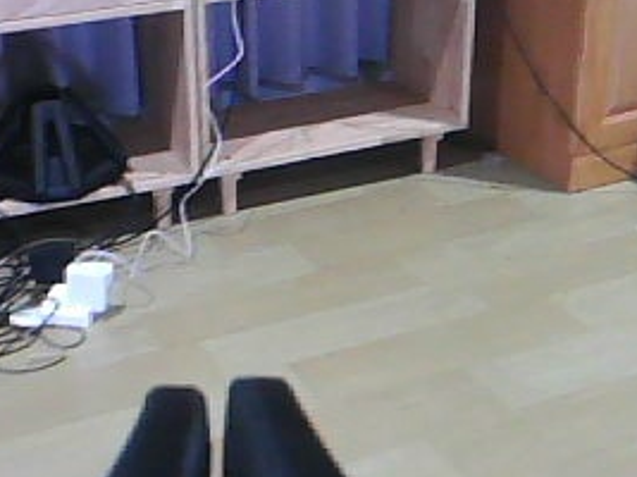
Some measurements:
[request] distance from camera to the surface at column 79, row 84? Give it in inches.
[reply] 92.4 in
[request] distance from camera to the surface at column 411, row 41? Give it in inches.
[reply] 100.3 in
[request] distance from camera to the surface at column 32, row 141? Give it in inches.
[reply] 80.6 in
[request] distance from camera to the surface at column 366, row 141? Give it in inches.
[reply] 93.0 in
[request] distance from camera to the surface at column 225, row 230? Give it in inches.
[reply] 88.7 in
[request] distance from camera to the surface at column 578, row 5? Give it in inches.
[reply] 88.3 in
